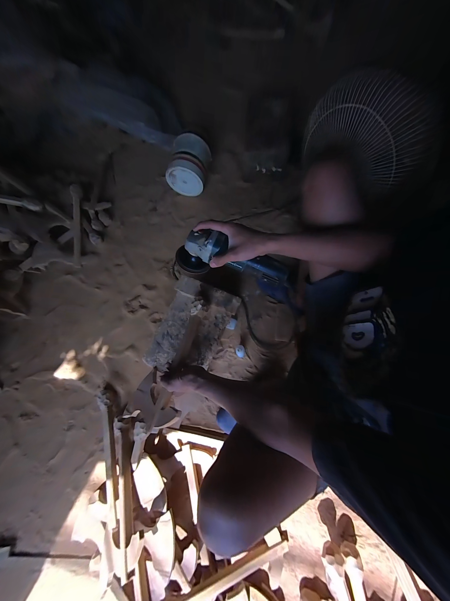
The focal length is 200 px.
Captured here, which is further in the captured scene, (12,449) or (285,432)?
(12,449)

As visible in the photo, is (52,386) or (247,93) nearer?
(52,386)

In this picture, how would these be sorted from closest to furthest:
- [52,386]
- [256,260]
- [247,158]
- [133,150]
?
[256,260], [52,386], [247,158], [133,150]

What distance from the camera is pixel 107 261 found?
927 millimetres

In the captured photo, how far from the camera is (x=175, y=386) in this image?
487 millimetres

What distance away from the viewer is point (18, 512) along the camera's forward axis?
64.6 centimetres

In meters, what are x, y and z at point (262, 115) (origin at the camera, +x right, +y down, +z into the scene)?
(0.181, -0.884, 0.940)

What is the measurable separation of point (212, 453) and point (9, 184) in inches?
51.59

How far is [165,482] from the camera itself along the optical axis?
63.6 cm

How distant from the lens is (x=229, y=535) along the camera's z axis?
24.8 cm

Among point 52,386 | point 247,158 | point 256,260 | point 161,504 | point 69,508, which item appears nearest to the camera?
point 256,260

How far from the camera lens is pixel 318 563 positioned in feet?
1.914

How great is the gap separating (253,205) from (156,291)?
2.037 ft

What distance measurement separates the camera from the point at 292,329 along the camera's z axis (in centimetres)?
74.8

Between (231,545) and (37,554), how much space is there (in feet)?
2.831

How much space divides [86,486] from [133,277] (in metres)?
0.768

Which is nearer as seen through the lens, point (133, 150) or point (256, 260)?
point (256, 260)

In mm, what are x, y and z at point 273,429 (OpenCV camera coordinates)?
(76, 201, 308)

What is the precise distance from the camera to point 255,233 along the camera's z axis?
41.8 cm

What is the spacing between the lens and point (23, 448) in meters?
0.701

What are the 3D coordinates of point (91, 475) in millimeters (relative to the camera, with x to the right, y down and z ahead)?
(-454, 596, 672)

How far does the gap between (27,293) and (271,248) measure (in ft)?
3.656

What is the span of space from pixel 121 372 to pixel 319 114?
1034 mm
